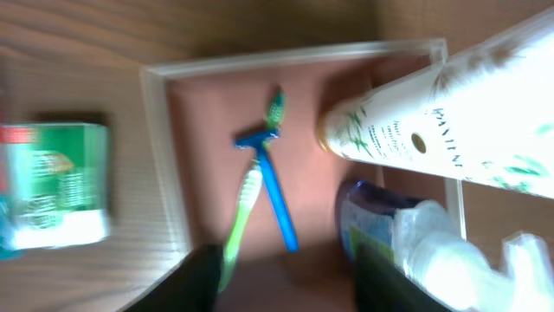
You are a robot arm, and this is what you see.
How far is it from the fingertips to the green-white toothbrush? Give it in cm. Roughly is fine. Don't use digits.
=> sixteen centimetres
